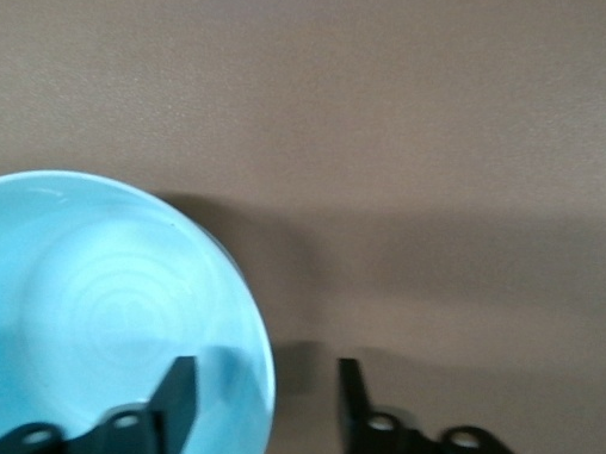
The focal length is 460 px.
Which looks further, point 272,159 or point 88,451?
point 272,159

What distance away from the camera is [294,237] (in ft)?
0.555

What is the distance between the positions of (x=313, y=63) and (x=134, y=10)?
6.7 centimetres

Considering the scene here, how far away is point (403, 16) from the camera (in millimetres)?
158

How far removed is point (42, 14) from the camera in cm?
16.3

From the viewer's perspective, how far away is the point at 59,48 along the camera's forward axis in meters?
0.164

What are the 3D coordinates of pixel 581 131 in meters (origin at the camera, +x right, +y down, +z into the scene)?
(0.098, -0.034, 0.161)

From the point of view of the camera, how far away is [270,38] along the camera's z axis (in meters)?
0.161

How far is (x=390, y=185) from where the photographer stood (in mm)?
166

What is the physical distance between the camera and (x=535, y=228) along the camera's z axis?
0.166m

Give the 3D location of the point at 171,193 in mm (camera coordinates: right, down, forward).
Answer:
(-48, -12, 169)

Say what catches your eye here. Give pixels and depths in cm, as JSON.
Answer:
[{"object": "light blue bowl", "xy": [94, 309], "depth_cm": 16.9}]

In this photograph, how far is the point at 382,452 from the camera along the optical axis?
10.6 centimetres

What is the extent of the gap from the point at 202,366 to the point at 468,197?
11.4cm

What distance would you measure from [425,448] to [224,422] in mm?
76
